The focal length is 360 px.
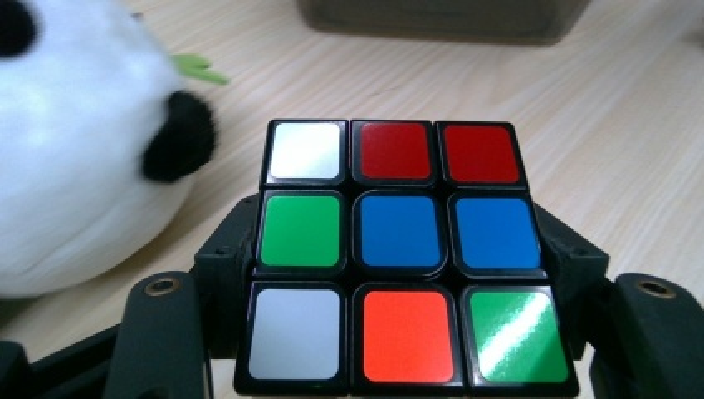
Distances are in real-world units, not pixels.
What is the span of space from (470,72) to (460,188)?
7.87 inches

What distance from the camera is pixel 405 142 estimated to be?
0.07 meters

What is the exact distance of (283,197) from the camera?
6.5 cm

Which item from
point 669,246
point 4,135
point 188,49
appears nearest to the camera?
point 4,135

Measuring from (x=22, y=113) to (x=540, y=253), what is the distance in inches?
5.36

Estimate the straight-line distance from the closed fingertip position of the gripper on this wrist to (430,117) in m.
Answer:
0.12

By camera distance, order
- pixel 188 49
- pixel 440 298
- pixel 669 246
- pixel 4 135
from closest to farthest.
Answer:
pixel 440 298 → pixel 4 135 → pixel 669 246 → pixel 188 49

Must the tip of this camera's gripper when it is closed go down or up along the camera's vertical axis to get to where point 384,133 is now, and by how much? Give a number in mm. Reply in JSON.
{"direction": "up", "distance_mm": 21}

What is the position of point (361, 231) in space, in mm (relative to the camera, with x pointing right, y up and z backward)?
(2, -6, -62)

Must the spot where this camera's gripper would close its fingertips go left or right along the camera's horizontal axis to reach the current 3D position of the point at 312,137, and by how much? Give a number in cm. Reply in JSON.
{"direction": "left", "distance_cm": 1.7}

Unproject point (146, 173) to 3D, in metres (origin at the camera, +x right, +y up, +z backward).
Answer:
(-0.071, 0.009, -0.124)

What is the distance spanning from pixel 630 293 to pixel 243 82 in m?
0.23

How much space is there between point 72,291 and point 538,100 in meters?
0.27

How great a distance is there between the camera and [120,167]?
11.6cm

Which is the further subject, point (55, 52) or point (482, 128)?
point (55, 52)

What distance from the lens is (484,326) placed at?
5.6 centimetres

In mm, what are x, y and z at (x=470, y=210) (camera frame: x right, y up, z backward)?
(21, -2, -65)

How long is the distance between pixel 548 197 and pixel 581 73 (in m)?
0.11

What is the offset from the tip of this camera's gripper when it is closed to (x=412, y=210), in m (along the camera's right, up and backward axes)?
(0.001, 0.006, 0.049)

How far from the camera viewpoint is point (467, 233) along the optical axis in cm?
6.3

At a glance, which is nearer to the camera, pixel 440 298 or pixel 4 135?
pixel 440 298

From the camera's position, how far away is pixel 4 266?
0.11 meters

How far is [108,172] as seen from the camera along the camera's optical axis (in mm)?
114

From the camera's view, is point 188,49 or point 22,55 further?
point 188,49

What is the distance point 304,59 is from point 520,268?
22.5cm

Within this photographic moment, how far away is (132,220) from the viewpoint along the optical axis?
4.98 inches

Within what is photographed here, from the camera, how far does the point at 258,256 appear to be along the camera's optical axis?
60 mm
